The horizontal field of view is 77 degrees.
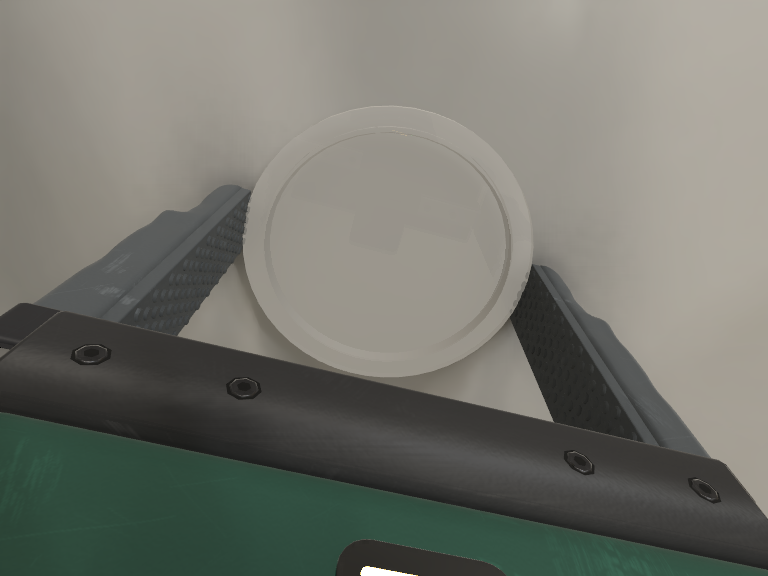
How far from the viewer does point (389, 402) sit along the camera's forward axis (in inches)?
2.88

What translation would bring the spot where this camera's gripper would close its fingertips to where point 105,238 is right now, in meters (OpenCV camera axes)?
(-0.112, -0.007, 0.007)

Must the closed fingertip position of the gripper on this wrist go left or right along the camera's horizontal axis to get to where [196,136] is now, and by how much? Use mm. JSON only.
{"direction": "left", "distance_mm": 69}

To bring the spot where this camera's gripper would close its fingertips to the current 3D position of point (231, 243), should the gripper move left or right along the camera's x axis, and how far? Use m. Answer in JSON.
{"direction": "left", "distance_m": 0.053}

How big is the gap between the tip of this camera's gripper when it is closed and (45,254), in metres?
0.139

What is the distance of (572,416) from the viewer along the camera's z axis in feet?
0.429

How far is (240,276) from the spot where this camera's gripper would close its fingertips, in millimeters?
62

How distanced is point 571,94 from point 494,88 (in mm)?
26

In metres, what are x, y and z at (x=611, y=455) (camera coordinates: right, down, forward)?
(0.036, 0.026, 0.076)

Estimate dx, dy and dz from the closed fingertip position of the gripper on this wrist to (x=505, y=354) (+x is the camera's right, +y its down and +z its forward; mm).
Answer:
(52, 41, 27)

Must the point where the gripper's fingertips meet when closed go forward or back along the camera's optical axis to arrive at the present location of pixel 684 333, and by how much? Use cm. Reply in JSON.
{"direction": "forward", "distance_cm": 2.0}

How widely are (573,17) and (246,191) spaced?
122 mm

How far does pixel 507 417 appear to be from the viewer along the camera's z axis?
78 mm

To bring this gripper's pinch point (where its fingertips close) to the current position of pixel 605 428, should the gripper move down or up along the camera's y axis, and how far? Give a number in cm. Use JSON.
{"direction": "down", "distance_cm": 4.5}

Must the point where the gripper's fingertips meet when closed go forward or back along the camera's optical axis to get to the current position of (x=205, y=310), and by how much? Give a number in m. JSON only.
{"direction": "forward", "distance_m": 0.021}

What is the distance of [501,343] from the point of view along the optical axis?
210 millimetres

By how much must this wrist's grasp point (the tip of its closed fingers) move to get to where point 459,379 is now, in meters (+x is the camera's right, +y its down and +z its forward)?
(0.033, 0.054, 0.034)

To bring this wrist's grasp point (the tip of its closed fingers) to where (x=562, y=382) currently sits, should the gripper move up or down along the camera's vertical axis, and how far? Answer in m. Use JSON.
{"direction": "down", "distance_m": 0.040}

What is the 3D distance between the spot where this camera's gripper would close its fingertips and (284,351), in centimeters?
6.7

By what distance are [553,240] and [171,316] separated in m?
0.139
